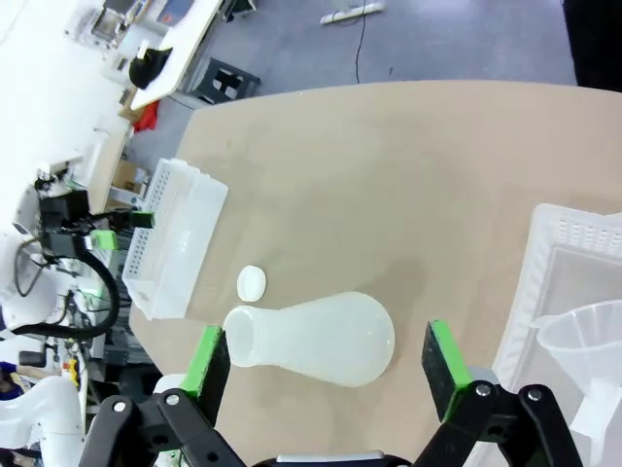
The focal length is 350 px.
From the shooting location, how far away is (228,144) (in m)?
0.668

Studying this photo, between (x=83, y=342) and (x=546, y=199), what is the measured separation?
2.077 meters

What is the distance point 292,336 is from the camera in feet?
0.891

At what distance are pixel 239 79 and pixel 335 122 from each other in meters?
1.958

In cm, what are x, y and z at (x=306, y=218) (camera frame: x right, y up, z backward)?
(-0.9, 2.8, -48.2)

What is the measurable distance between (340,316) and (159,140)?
357.1cm

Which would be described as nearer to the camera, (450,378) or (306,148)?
(450,378)

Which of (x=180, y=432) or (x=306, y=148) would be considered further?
(x=306, y=148)

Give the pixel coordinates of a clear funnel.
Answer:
(574, 336)

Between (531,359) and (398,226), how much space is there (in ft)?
0.659

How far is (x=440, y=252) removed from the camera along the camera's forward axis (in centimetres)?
34.6

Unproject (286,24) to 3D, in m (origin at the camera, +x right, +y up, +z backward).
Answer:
(-0.195, 1.550, -2.229)

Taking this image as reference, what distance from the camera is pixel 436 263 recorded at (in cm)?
34.6

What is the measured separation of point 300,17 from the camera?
213.5cm

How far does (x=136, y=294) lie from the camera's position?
0.663 m

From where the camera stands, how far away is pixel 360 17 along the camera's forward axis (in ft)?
5.749

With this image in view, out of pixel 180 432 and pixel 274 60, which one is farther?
pixel 274 60

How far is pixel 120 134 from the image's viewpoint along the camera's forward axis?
140.0 cm
